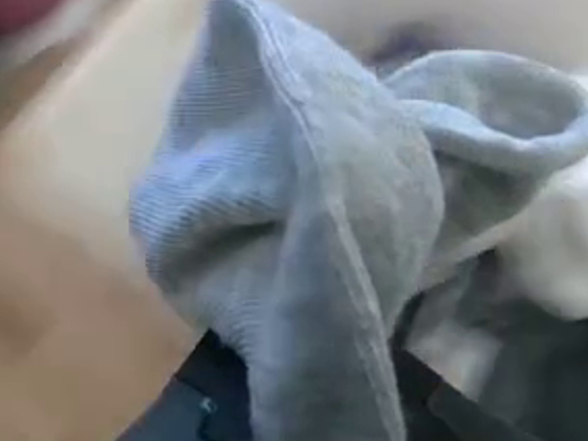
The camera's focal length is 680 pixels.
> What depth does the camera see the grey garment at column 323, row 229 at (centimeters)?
8 cm
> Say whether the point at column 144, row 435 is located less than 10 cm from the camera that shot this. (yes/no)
yes
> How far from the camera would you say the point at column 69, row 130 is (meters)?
0.26 m
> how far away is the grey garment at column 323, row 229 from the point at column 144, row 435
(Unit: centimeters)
3 cm
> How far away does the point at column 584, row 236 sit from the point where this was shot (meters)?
0.31 m
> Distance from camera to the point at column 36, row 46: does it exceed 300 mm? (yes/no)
yes
